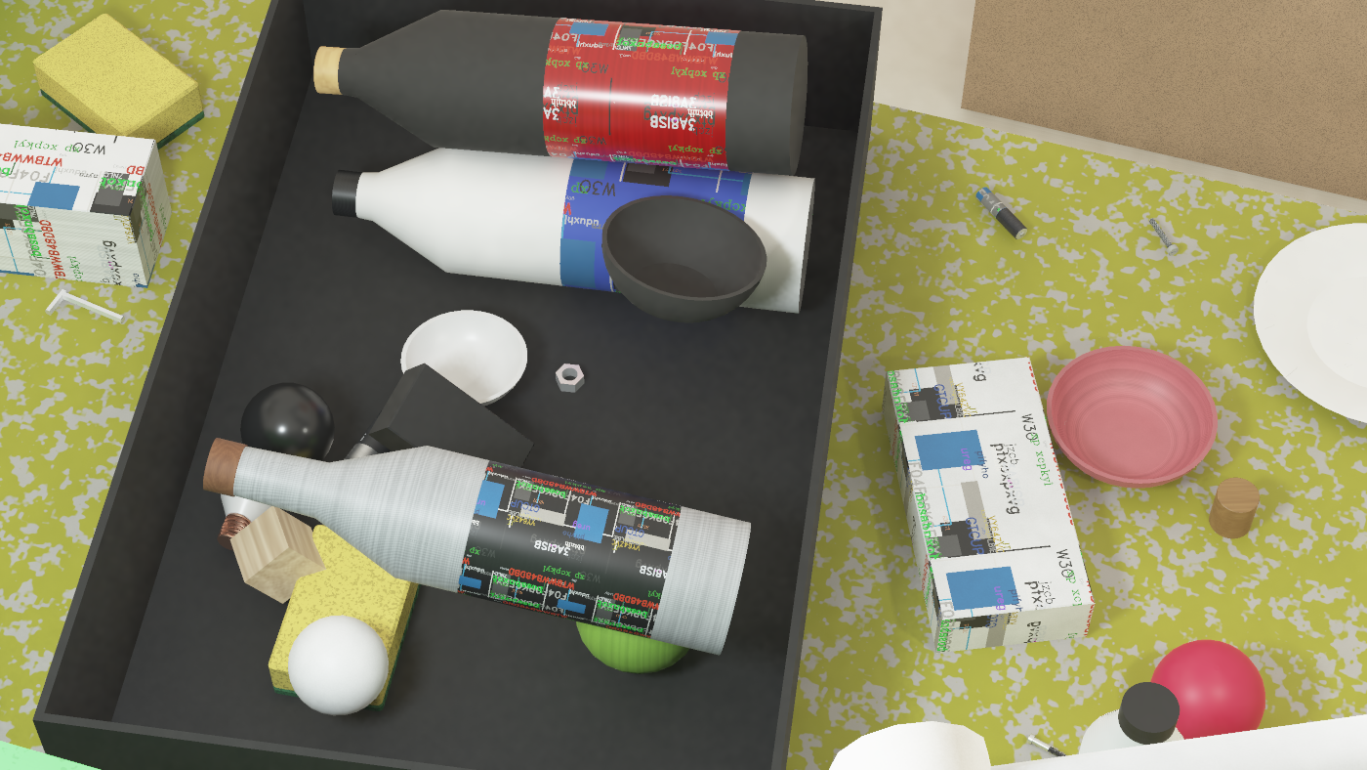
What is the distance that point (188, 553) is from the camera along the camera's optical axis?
1.604m

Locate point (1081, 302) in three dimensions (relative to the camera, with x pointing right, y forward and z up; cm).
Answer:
(26.4, 173.2, 5.5)

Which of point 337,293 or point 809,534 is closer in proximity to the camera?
point 809,534

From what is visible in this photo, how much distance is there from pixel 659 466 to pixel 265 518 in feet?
0.827

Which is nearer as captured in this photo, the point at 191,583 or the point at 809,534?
the point at 809,534

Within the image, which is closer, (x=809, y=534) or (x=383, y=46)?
(x=809, y=534)

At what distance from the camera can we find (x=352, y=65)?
1.668m

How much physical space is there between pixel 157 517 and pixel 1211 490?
2.140ft

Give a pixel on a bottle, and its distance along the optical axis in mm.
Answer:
(513, 535), 1424 mm

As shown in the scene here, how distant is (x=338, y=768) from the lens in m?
1.395

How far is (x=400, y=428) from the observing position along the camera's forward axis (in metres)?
1.574

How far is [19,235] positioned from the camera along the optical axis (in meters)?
1.703

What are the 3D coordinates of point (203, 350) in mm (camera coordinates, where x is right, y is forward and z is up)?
(-301, 1640, 22)

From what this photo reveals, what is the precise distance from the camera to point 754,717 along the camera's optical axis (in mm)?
1539

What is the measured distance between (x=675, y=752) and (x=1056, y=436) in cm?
31.7

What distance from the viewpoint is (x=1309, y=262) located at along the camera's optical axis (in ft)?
5.707

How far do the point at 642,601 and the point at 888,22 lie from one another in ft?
5.339

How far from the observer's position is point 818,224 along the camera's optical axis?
176.6cm

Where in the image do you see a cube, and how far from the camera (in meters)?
[276, 553], 1.538 meters
